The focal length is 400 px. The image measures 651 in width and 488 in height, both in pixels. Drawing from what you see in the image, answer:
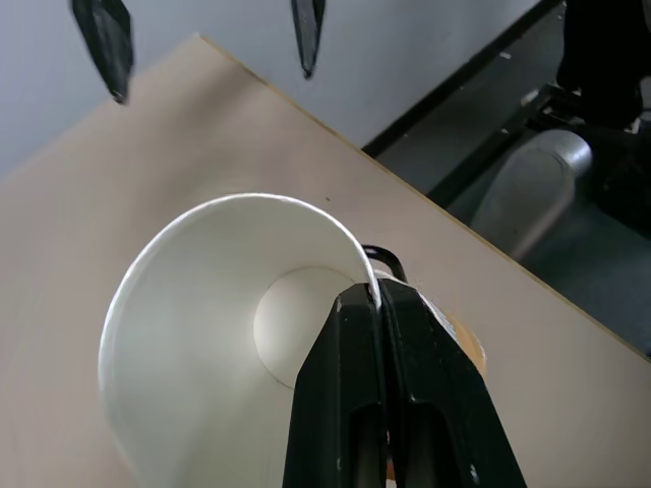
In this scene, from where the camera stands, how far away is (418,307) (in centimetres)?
7.5

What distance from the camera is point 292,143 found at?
36.9 cm

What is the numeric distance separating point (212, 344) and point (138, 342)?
3.0cm

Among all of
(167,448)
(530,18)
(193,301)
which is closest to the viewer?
(167,448)

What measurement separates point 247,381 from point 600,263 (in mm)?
952

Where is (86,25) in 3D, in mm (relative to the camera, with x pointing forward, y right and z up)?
(137, -83, 76)

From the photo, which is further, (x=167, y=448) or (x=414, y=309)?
(x=167, y=448)

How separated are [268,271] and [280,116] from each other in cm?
28.1

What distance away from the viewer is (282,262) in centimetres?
14.2

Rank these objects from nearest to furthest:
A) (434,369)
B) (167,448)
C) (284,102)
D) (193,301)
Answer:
(434,369) → (167,448) → (193,301) → (284,102)

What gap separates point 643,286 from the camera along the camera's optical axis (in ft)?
2.722

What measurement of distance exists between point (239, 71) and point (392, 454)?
44.6 centimetres

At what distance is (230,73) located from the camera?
0.438 m

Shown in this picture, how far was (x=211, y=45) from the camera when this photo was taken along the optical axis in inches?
18.49

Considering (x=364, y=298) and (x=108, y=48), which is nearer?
(x=364, y=298)

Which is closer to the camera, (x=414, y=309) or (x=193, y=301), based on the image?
(x=414, y=309)

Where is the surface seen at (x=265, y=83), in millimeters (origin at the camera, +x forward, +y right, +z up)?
(417, -62, 169)

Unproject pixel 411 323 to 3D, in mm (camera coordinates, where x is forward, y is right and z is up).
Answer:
(71, 15, -14)

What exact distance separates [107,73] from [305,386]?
0.142 m

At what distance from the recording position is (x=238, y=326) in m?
0.144

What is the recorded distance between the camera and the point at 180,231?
10.7 cm

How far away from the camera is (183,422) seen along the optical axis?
0.108 metres

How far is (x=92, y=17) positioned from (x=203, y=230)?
92mm
